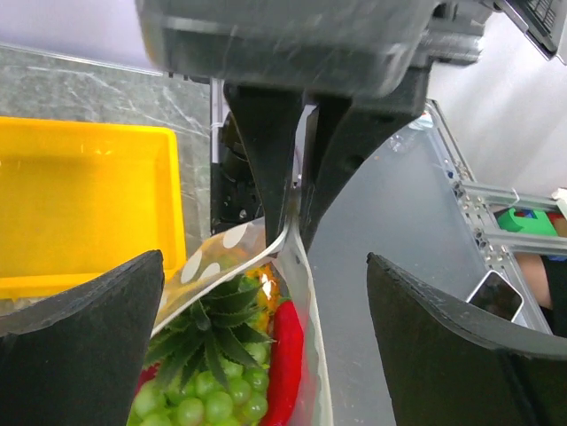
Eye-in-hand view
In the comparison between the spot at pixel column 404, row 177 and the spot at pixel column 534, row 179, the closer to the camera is the spot at pixel column 404, row 177.
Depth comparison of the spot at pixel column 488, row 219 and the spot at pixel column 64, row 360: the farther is the spot at pixel column 488, row 219.
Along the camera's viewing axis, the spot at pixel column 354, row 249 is 0.630 metres out.
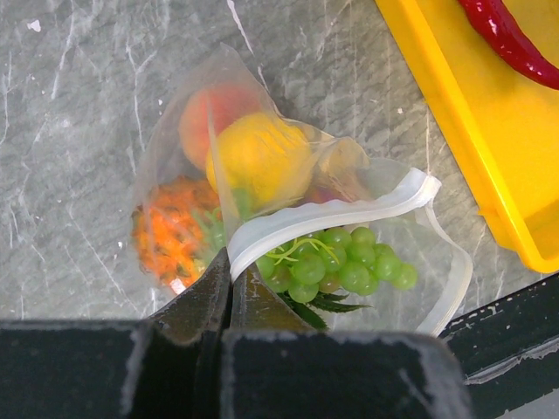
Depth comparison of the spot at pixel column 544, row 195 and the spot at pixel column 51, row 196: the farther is the spot at pixel column 544, row 195.
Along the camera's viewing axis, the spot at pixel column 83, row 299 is 0.358 metres out.
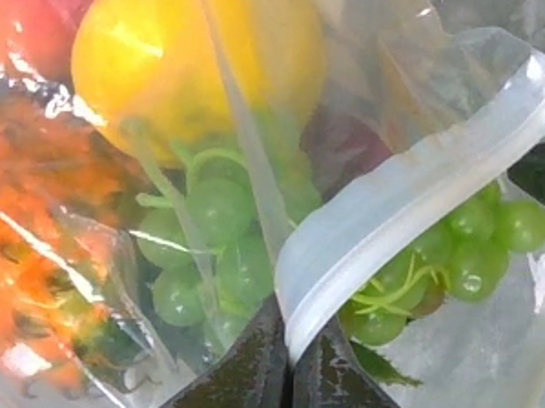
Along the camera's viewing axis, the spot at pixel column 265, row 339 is 0.116 metres out.
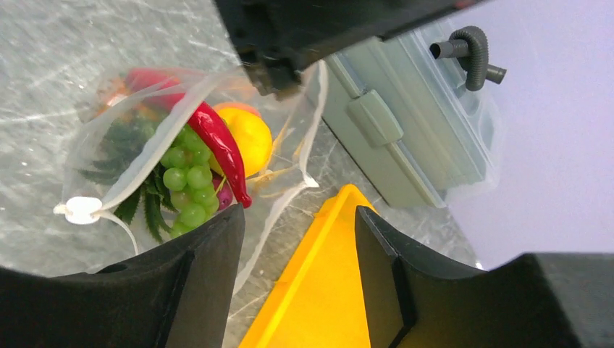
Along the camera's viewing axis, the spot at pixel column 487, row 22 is 0.537 metres out.
